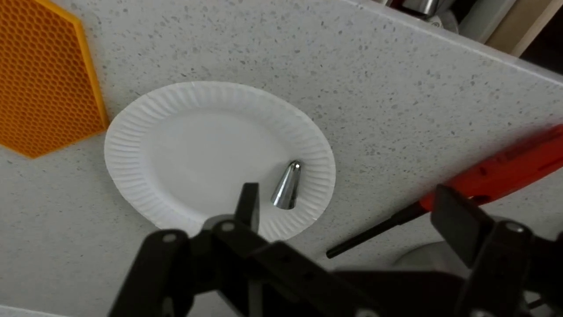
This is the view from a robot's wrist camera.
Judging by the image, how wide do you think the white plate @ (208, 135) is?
22.0 centimeters

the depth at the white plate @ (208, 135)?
30.5 centimeters

